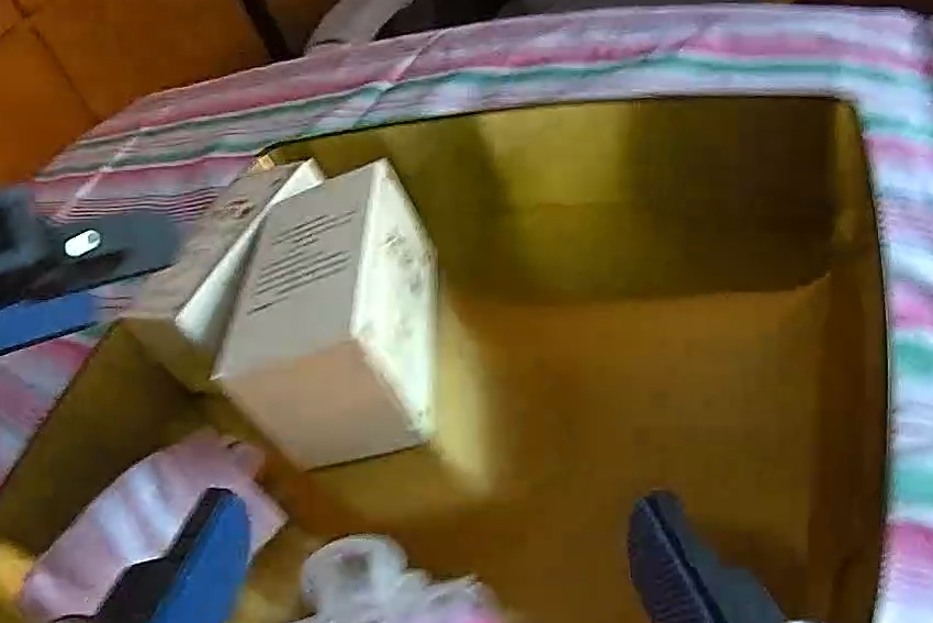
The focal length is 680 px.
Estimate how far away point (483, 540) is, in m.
0.192
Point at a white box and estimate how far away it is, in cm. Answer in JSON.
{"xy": [326, 358], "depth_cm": 19.8}
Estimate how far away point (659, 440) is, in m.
0.192
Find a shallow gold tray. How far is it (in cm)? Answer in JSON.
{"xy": [661, 288], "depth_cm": 23.2}
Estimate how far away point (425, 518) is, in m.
0.205
